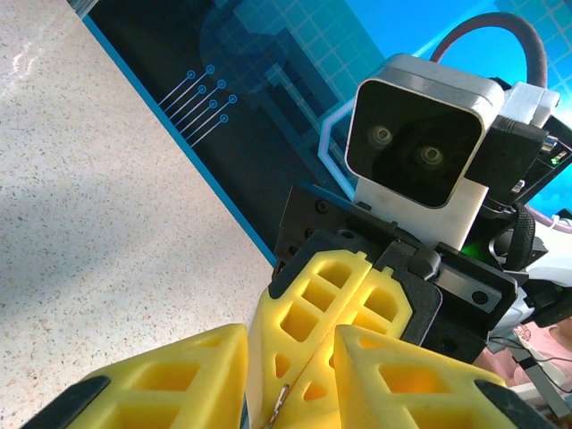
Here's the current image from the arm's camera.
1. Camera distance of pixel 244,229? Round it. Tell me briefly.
Approximately 73 centimetres.
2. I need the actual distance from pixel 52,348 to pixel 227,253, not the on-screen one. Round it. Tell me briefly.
Just about 33 centimetres.
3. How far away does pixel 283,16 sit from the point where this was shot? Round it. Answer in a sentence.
The camera is 66 centimetres from pixel 283,16.
